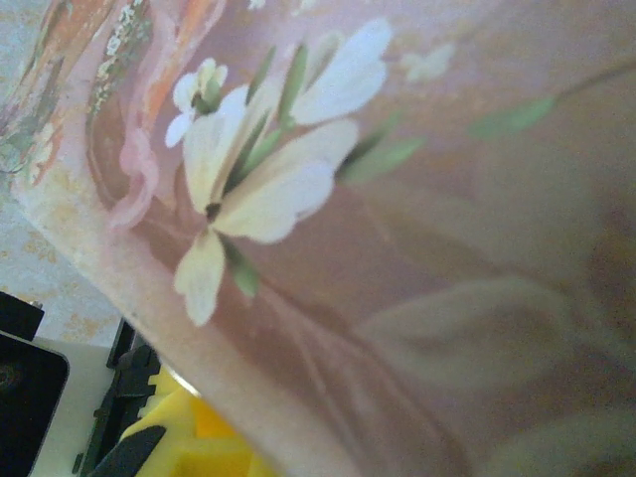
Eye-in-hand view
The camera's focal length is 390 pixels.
(1) The spot at pixel (49, 346) nearer to the lens than the spot at pixel (31, 301)? Answer yes or no.
Solution: Yes
(2) How far off is the spot at pixel (146, 379) from whoever took this picture? Measure in mm.
Solution: 146 mm
(3) How much farther from the camera is the spot at pixel (80, 288) than the spot at pixel (24, 347)? Measure in mm.
Solution: 446 mm
